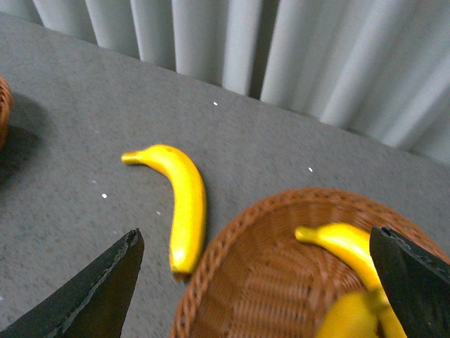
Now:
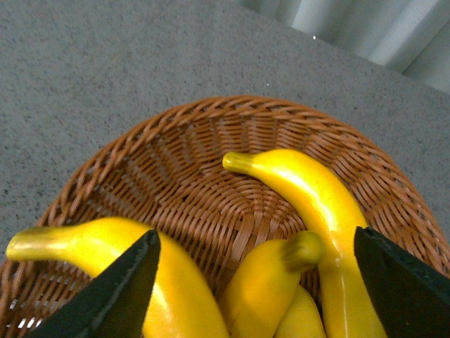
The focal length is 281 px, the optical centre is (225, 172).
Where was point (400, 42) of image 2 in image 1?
[406, 131]
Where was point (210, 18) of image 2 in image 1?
[258, 119]
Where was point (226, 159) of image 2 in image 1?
[297, 233]
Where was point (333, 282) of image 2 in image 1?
[393, 325]
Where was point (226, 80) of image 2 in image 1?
[279, 168]
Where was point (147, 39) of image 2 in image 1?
[215, 139]
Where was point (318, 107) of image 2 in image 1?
[351, 185]
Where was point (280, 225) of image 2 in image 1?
[341, 282]
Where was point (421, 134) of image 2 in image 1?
[436, 202]
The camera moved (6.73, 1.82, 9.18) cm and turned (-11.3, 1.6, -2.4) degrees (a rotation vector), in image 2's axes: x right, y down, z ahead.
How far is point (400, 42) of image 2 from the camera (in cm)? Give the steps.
Same point in image 1: (406, 131)
Lens distortion: small
With the camera's turn undone = (406, 131) rotated by (11.3, -1.6, 2.4) degrees = (406, 81)
Parallax in y = 81 - 42 = 39 px
Pixels from centre = 81 - 172 = -91 px
Depth = (focal length · move down - pixels from centre · move ahead) / parallax = (281 · 1.82 - (-91) · 9.18) / 39 = (511.42 - (-835.38)) / 39 = 1346.8 / 39 = 34.5 cm
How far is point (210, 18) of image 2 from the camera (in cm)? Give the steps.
Same point in image 1: (258, 119)
Lens distortion: small
With the camera's turn undone = (258, 119) rotated by (11.3, -1.6, 2.4) degrees = (255, 60)
Parallax in x = 255 - 210 = 45 px
Pixels from centre = 255 - 225 = 30 px
Depth = (focal length · move right - pixels from centre · move ahead) / parallax = (281 · 6.73 - 30 · 9.18) / 45 = (1891.13 - 275.4) / 45 = 1615.73 / 45 = 35.9 cm
